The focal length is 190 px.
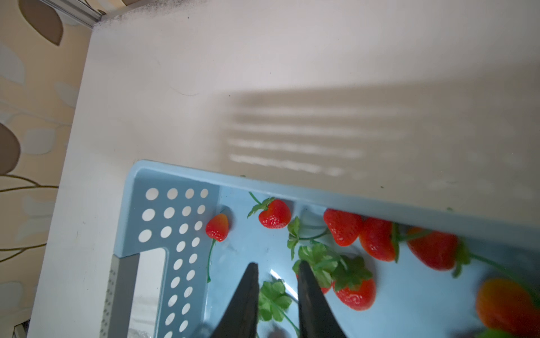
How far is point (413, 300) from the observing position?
11.7cm

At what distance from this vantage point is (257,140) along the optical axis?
186mm

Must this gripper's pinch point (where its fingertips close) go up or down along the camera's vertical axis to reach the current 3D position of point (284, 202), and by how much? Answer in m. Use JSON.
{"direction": "up", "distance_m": 0.024}

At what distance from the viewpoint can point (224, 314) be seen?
2.55 inches

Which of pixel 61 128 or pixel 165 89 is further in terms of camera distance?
pixel 61 128

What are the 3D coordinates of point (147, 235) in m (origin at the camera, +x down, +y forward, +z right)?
(0.048, 0.143, -0.094)

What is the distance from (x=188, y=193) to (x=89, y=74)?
1.449 ft

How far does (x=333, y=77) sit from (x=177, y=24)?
0.824ft

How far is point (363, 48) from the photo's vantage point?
151 millimetres

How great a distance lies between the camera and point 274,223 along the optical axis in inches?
5.88

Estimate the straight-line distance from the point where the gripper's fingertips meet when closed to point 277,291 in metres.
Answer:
0.077

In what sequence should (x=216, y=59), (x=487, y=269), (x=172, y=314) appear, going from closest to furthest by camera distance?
1. (x=487, y=269)
2. (x=172, y=314)
3. (x=216, y=59)

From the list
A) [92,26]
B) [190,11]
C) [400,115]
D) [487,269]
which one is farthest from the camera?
[92,26]

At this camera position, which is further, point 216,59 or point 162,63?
point 162,63

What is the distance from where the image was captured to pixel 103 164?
32.6cm

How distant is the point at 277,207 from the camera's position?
151 millimetres

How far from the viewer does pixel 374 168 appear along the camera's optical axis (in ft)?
0.452

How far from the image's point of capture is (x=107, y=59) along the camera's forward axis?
1.207 ft

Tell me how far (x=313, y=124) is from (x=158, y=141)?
216 millimetres

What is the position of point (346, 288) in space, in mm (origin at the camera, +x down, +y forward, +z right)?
(74, 125, 50)

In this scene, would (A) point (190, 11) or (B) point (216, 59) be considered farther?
(A) point (190, 11)

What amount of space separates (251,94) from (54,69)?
516 mm

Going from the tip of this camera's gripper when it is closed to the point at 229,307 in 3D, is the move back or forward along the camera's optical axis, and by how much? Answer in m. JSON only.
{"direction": "back", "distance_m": 0.028}

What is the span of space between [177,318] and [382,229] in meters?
0.183

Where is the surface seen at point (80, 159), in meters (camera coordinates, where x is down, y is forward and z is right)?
(-0.014, 0.370, -0.375)

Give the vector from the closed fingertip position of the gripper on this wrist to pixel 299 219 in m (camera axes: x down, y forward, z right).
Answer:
(-0.011, 0.060, 0.022)

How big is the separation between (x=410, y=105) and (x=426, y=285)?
10.9 centimetres
